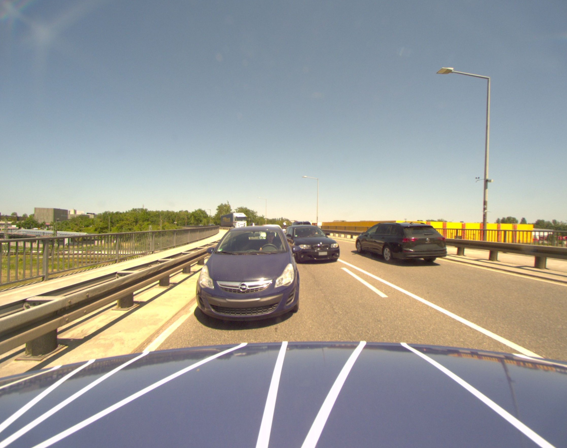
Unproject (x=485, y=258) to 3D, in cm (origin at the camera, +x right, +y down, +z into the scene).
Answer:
(813, 139, 922)

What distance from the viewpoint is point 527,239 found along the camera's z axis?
9052 millimetres

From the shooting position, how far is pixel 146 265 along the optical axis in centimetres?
814

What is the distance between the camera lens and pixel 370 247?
956cm

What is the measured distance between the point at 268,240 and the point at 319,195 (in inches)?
1282

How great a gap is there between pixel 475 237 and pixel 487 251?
4.65 m

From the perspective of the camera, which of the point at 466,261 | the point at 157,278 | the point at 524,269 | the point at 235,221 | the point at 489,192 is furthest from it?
the point at 235,221

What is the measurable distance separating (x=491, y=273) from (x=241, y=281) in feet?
25.4

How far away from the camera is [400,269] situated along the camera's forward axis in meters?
7.52

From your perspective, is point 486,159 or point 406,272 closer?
point 406,272

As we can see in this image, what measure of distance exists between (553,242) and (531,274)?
3.61 meters

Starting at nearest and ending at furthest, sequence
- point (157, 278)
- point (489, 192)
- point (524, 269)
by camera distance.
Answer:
point (157, 278) → point (524, 269) → point (489, 192)

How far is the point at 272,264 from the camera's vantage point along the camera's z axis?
12.9 ft

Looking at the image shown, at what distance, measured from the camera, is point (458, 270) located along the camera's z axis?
24.4 ft

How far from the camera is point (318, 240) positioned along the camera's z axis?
9.09 m

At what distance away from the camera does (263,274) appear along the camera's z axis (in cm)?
355

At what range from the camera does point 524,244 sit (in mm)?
9190

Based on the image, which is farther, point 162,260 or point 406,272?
point 162,260

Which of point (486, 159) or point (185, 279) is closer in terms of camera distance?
point (185, 279)

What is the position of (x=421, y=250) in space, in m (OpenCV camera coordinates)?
(4.11, 0.78, 6.85)

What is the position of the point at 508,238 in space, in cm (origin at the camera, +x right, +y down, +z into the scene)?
(970, 63, 986)

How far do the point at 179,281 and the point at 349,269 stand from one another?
5.44 meters

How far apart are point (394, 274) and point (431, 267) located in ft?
6.40
